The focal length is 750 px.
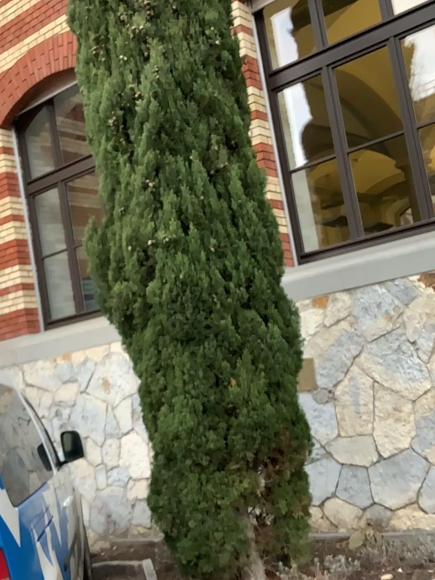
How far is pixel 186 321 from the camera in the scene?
445 centimetres

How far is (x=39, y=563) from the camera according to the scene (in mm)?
2866

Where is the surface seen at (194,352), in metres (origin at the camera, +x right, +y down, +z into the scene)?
(-0.14, 0.37, 4.43)

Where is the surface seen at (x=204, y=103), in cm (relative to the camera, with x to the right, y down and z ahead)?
(-8, -117, 474)

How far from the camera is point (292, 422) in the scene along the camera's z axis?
465 cm

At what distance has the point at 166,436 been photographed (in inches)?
182

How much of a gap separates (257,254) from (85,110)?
1.49m

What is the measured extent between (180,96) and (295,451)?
232cm

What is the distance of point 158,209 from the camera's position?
14.9 feet

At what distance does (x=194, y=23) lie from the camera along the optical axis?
4808mm

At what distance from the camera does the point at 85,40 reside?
4967 mm

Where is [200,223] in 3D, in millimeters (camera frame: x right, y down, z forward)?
(-99, -404, 4539)

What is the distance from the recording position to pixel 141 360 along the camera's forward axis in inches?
184

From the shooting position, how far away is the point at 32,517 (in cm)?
303
